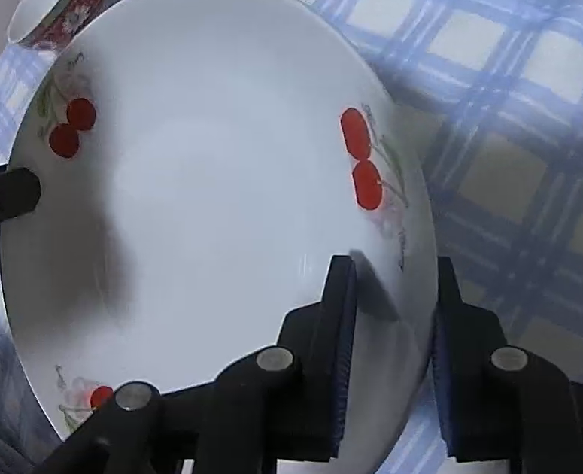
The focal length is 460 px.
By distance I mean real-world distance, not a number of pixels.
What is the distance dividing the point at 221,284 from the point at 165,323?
32mm

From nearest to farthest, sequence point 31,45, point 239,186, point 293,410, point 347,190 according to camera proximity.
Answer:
1. point 293,410
2. point 347,190
3. point 239,186
4. point 31,45

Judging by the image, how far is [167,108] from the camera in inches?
6.71

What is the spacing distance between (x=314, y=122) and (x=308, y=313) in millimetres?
62

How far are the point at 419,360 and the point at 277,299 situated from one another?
0.202 ft

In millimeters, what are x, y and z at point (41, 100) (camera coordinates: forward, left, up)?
(173, 110, 51)

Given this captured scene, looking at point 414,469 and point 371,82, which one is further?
point 414,469

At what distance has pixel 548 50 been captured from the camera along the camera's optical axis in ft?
0.554

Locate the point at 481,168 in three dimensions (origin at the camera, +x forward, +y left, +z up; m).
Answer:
(0.177, -0.077, 0.027)

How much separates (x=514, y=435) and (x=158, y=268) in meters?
0.143

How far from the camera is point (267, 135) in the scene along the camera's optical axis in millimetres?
150

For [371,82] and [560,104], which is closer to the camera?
[371,82]

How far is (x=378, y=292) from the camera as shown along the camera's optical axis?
117 millimetres

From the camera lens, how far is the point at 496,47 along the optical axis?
0.608 feet

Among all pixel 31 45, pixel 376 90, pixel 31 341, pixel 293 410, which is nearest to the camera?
pixel 293 410

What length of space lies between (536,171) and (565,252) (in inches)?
1.39

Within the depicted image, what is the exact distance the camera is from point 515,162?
17.1 cm

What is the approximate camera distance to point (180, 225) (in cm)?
17.2

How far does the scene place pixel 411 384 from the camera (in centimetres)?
10.1

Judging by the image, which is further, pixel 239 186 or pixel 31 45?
pixel 31 45

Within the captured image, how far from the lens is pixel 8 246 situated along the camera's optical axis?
181mm

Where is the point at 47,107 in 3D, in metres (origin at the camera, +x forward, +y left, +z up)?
(0.175, 0.108, 0.049)

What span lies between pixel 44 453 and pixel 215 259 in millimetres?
220
